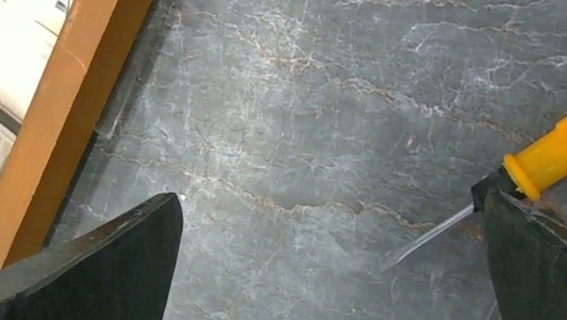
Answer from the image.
Prompt: need distance pixel (199,33) to pixel (417,32)
[1] 0.10 m
[2] 0.16 m
Response: 1

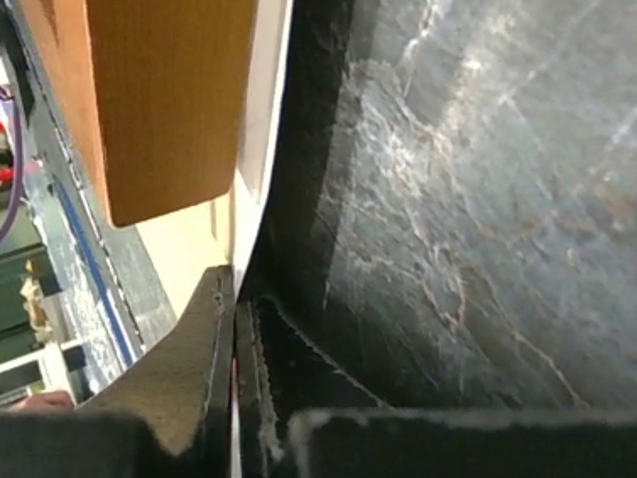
Prompt: need distance pixel (83,272) to pixel (484,129)
[1] 0.92 m
[2] 3.41 m
[3] 1.77 m
[4] 0.48 m
Response: 4

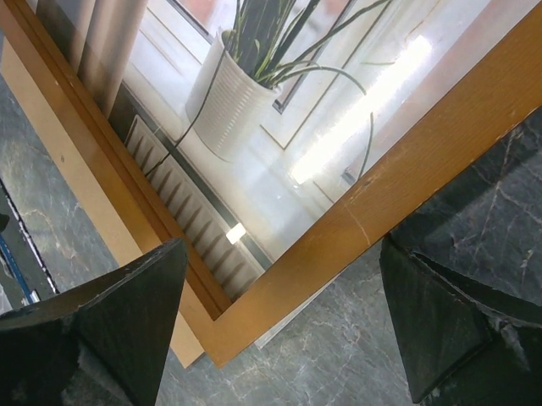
Prompt: need distance pixel (131,182) to pixel (362,266)
[1] 0.05 m
[2] 0.03 m
[3] 0.14 m
[4] 0.08 m
Response: 3

